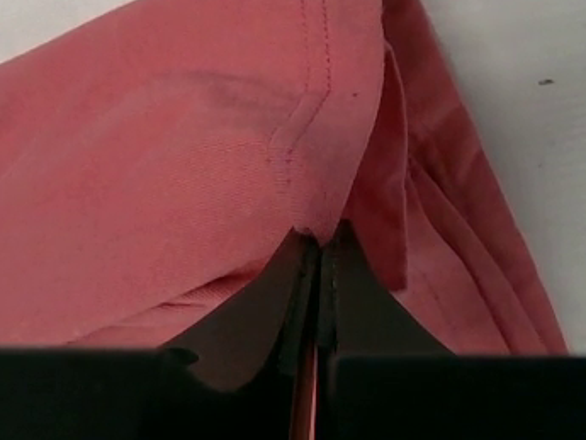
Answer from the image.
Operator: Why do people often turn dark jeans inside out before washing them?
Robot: It helps reduce fading and wear on the outer side of the fabric.
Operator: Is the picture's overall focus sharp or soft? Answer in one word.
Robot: Soft
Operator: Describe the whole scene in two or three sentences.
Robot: A reddish-pink piece of fabric with visible stitching lies in loose folds on a pale surface. Two dark gripper fingers reach in from the bottom of the view, with their tips meeting at the cloth.
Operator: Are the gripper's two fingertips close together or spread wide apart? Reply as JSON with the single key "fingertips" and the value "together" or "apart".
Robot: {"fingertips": "together"}
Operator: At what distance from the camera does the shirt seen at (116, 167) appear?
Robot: about 0.218 meters
